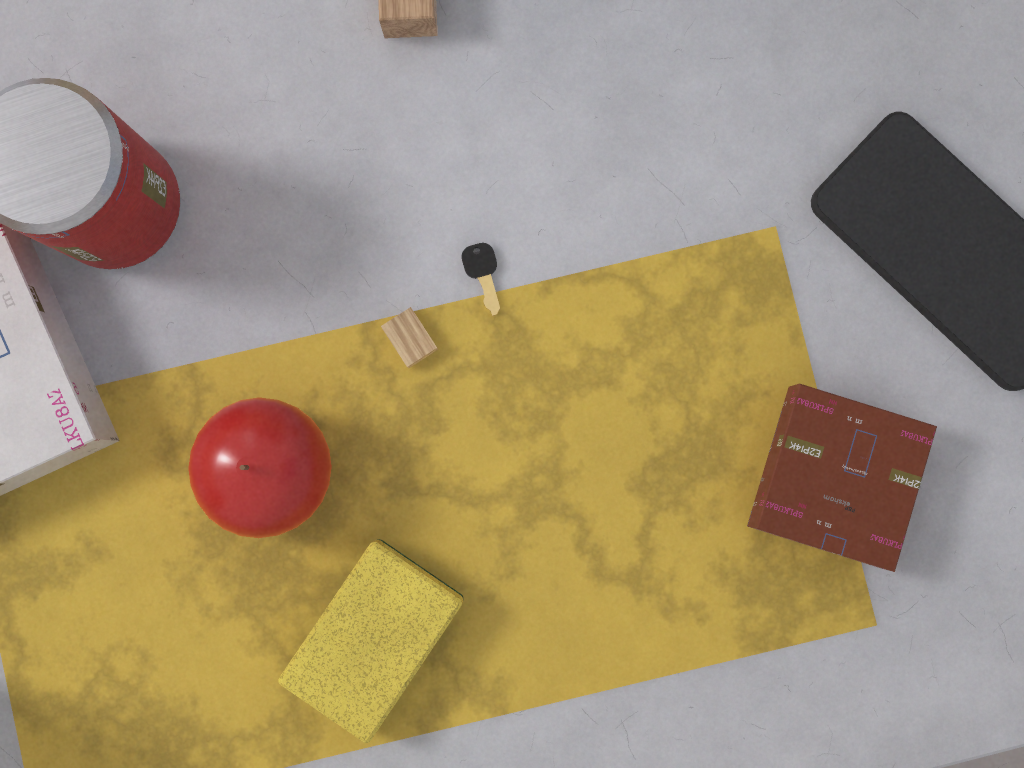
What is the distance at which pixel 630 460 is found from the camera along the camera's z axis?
26.50 inches

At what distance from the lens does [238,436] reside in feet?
2.002

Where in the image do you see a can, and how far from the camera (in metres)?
(82,176), 0.574 metres

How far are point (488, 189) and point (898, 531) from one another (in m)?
0.284

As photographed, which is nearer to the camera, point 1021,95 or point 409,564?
point 409,564

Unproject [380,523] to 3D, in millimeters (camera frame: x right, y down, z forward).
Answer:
(-71, 75, 671)

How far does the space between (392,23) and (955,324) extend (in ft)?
1.129

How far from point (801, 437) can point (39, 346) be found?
396 mm

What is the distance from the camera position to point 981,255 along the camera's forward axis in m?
0.673

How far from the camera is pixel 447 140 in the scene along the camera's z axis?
686mm

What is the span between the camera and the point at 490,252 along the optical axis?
67.8 cm

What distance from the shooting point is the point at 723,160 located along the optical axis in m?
0.685

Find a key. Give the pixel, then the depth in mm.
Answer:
[482,272], 677 mm

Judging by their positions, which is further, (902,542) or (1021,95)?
(1021,95)

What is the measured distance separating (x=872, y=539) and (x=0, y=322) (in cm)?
46.3

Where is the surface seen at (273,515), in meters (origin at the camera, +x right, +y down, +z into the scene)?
(-0.118, 0.065, 0.615)

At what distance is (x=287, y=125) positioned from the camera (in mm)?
687

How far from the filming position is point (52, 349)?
637mm
